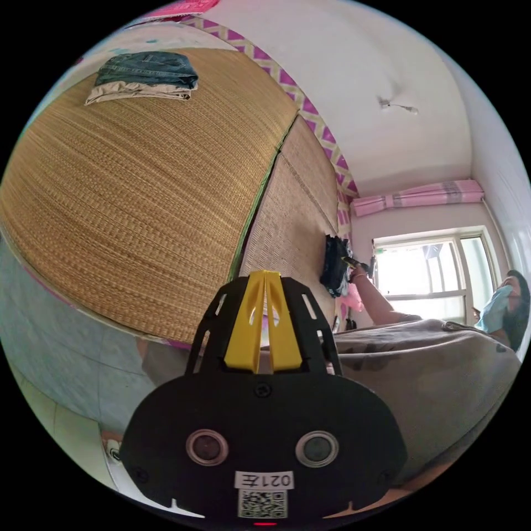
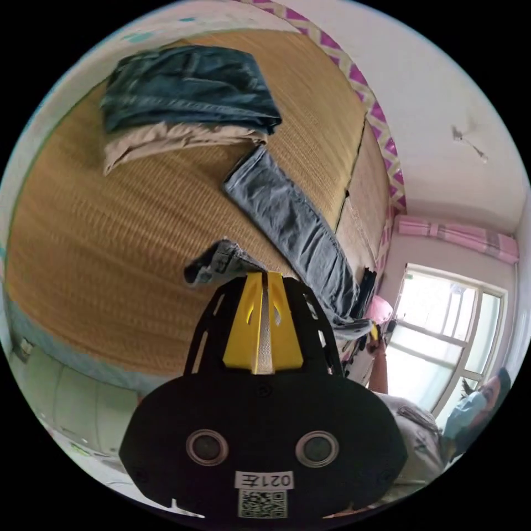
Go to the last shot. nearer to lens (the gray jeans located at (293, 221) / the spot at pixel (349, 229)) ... the gray jeans located at (293, 221)
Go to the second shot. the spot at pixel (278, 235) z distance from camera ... 0.5 meters
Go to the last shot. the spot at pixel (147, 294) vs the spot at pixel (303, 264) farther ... the spot at pixel (303, 264)
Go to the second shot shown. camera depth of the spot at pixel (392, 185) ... 1.7 meters
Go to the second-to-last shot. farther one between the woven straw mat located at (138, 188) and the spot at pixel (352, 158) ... the spot at pixel (352, 158)
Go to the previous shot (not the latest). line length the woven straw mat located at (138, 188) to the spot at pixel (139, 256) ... 0.2 meters
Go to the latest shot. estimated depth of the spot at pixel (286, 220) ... 0.5 meters
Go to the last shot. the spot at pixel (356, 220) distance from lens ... 1.0 meters
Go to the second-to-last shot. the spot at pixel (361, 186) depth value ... 2.3 meters
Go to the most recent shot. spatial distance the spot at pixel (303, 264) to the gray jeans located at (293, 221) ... 0.2 meters
